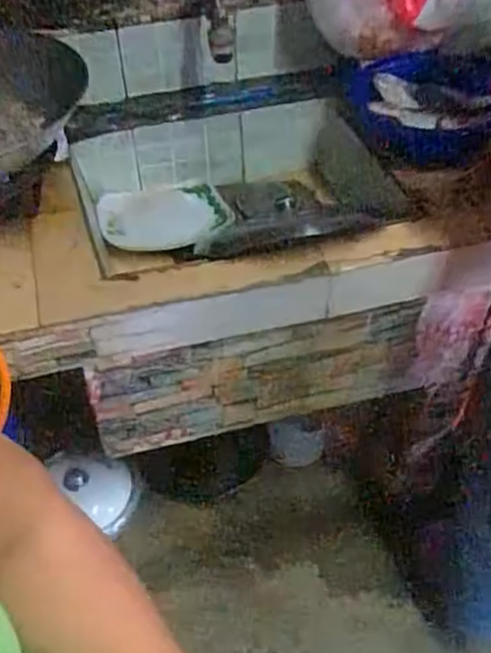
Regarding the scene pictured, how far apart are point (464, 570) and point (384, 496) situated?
22.0 centimetres

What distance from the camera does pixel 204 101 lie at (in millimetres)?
1239

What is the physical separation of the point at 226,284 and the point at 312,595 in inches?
33.23

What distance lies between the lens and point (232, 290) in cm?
91.1

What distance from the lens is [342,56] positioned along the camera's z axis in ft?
3.868

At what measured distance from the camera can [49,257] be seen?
3.237 ft

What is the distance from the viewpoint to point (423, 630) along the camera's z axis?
53.52 inches

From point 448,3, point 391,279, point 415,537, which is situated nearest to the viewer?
point 391,279

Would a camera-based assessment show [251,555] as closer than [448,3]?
No

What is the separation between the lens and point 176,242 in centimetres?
113.9

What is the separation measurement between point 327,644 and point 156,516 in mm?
475

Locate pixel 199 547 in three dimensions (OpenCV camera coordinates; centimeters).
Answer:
(-10.7, 51.7, 152.5)

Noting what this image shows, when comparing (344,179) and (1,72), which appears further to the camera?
(344,179)

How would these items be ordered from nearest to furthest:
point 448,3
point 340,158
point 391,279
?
point 391,279
point 448,3
point 340,158

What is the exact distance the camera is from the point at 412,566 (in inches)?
54.43

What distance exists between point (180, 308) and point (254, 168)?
19.02 inches

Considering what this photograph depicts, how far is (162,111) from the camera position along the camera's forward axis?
4.087 feet

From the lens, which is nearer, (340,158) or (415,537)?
(340,158)

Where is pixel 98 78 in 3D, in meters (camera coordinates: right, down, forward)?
(-0.249, -0.417, 1.146)

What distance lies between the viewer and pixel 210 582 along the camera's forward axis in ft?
4.915

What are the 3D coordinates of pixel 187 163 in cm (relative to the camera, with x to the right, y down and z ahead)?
(-11.0, -30.5, 127.6)

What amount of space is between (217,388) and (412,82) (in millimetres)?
610
